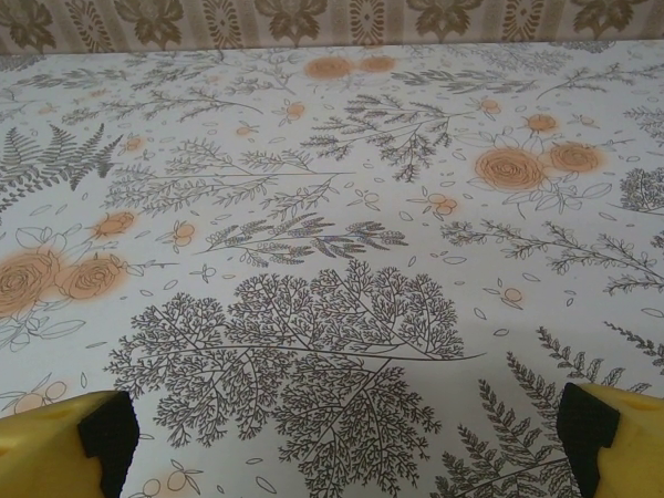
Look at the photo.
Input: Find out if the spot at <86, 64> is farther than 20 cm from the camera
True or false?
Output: True.
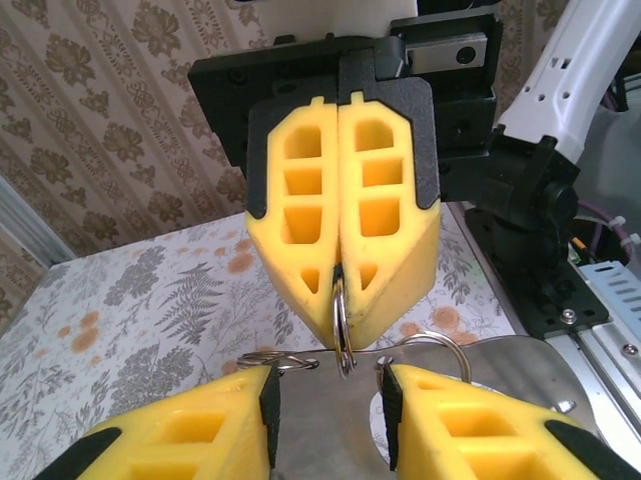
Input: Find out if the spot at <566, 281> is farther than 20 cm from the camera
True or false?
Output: True.
